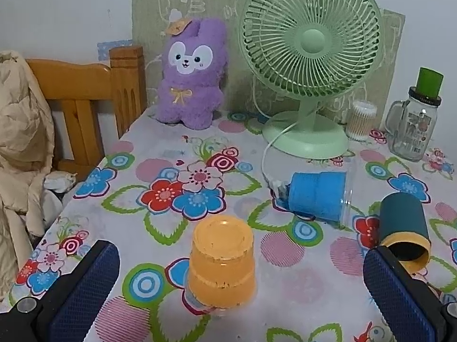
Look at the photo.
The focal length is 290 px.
Q1. After turning this image a quarter turn clockwise, is the orange cup below or above the green desk fan?
A1. above

Q2. Of the purple plush or the green lid, which one would someone be wrong to call the one on the right in this photo?
A2. the purple plush

Q3. In a re-render with exponential distance fog, which would show stronger contrast, the orange cup or the green desk fan?
A3. the orange cup

Q4. To stack the purple plush on top of the green desk fan, which way across the picture must the purple plush be moved, right or left?
A4. right

Q5. From the camera's view, which side of the green lid faces away from the orange cup, right or left, so a sideways reach there won't hit the orange cup?
A5. right

Q6. If the two objects were slid sideways until they lined up along the camera's line of sight, which would block the other from view, the green lid or the orange cup?
A6. the orange cup

